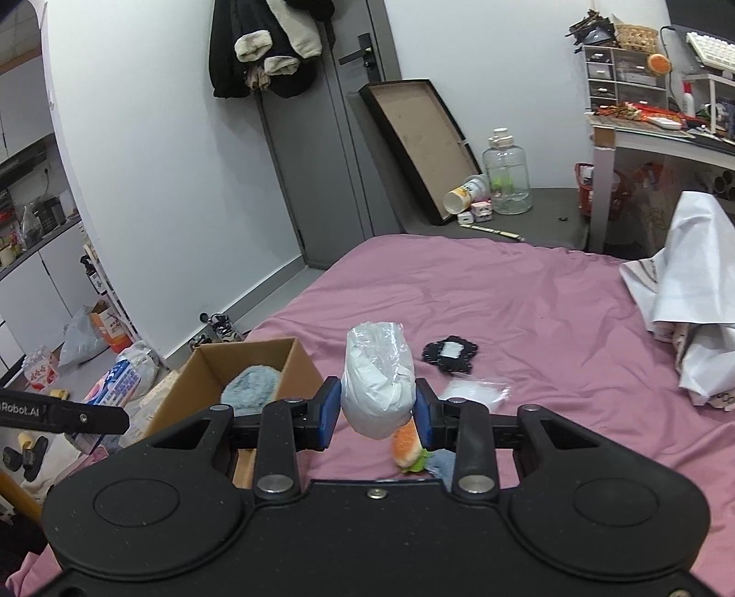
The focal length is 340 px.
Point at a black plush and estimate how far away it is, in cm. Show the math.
Position in the image: (432, 351)
Edges: (425, 346), (470, 360)
Size in the image = √((470 − 425)² + (360 − 346)²) = 47 px
True size ≈ 6.0 cm
Depth = focal length × true size / size in the image = 340 × 6.0 / 47 = 43.4 cm
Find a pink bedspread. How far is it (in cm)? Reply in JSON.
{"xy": [555, 322], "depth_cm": 41.8}
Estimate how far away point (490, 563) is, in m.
0.037
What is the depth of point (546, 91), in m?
0.779
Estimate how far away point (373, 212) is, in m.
1.422
